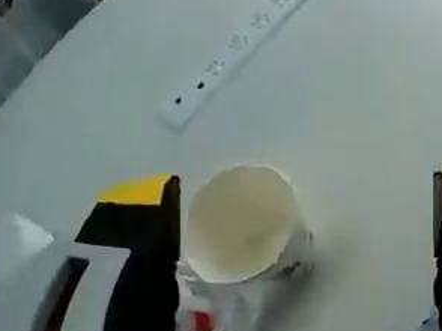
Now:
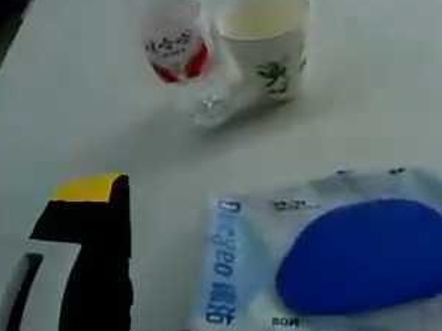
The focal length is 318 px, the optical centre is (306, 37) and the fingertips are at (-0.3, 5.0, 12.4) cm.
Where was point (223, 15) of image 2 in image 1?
[195, 251]
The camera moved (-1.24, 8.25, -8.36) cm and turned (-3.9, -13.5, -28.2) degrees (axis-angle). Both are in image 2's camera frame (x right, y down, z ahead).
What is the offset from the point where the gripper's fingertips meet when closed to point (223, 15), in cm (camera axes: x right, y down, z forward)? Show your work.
Match in image 1: (195, 251)
Lens distortion: too large to triangulate
Estimated depth ≈ 24.4 cm
Right of the camera ≈ -6.6 cm
Down from the camera ≈ -1.7 cm
From the fingertips = (right, down, depth) - fingertips = (-6.6, -1.7, 24.4) - (-0.3, 5.0, 12.4) = (-6.3, -6.7, 12.0) cm
Would the fingertips close on that exact spot? no
